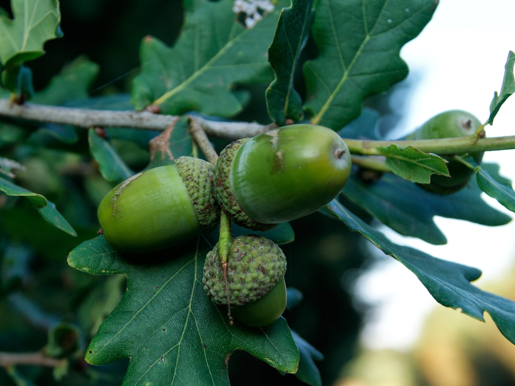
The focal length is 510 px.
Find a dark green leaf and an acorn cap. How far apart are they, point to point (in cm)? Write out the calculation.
Dark green leaf: pixel (174, 332), depth: about 11.0 cm
Acorn cap: pixel (227, 191), depth: about 10.5 cm
Gap in the image plane: about 3.2 cm
Depth gap = 11.0 - 10.5 = 0.5 cm
Total distance = sqrt(gap in the image plane^2 + depth gap^2) = sqrt(3.2^2 + 0.5^2) = 3.2 cm
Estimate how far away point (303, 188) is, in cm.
9.3
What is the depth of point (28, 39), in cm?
15.1
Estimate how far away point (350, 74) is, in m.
0.14
